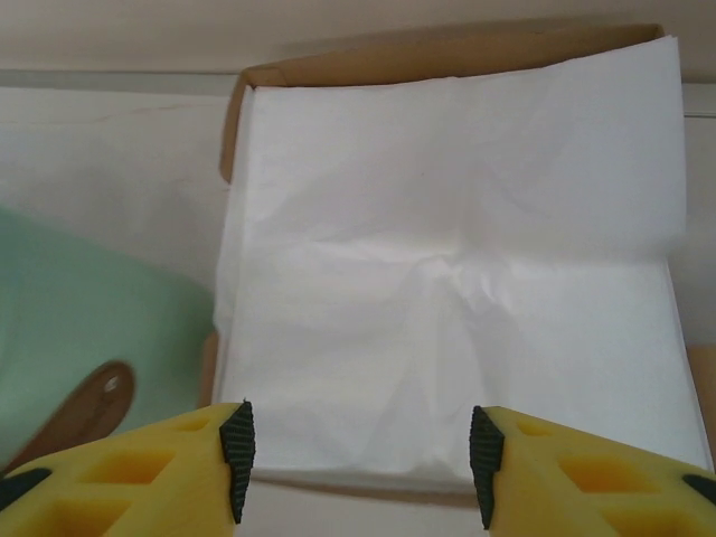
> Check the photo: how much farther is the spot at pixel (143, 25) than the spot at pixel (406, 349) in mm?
Roughly 103 mm.
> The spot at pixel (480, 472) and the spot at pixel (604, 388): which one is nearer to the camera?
The spot at pixel (480, 472).
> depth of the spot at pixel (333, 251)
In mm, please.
I'd estimate 215 mm.
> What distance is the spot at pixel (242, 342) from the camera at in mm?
Approximately 211 mm.
